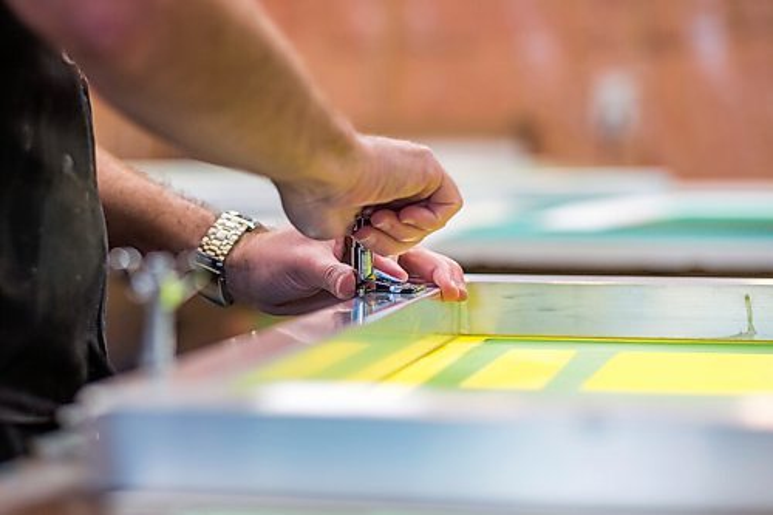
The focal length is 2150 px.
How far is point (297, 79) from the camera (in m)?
1.099
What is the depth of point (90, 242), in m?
1.251
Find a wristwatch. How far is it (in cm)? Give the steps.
Pixel: (220, 252)
Opposite edges: (209, 299), (234, 211)
Size in the image = √((234 - 209)² + (299 - 211)²) = 91 px
Actual size ≈ 6.3 cm
Depth = focal length × actual size / size in the image = 2150 × 6.3 / 91 = 148.8 cm
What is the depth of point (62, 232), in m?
1.222
